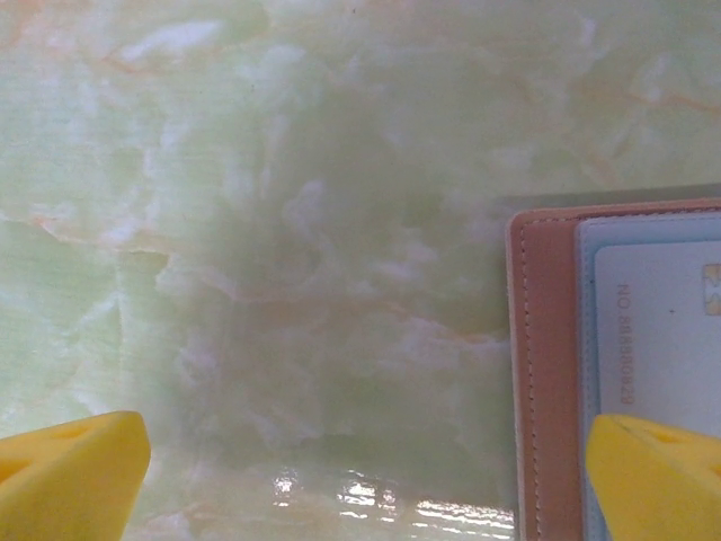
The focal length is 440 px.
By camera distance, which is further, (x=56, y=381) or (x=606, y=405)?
(x=56, y=381)

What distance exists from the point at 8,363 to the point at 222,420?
0.068 metres

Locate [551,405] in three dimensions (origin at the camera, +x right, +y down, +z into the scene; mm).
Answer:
(47, 33, 109)

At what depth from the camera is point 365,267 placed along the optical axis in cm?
11.7

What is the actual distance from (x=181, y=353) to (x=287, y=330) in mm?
31

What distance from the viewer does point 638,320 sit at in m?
0.102

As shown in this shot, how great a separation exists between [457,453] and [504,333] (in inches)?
1.31

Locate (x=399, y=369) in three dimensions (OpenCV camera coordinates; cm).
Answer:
(1.0, 2.6, 11.5)

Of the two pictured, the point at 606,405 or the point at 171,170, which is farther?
the point at 171,170

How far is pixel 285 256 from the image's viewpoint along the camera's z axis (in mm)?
119

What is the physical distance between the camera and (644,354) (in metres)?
0.101

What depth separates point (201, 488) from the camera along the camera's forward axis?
12.2cm

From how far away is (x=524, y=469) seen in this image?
0.111 m

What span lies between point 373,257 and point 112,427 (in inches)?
2.71

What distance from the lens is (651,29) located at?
0.356 feet

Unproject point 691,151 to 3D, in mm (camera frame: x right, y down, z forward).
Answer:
(81, -29, 107)

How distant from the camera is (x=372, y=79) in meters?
0.117

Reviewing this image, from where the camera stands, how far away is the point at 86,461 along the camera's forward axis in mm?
75

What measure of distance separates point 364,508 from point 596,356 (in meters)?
0.070

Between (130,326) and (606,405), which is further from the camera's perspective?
(130,326)

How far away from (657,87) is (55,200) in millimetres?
166
